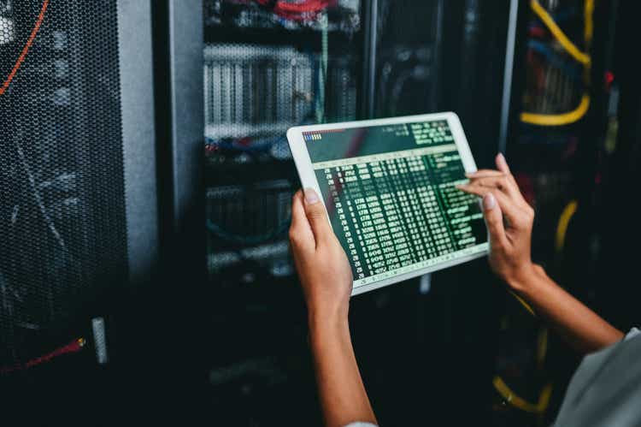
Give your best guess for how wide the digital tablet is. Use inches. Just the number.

8.6

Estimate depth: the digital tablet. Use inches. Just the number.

40.2

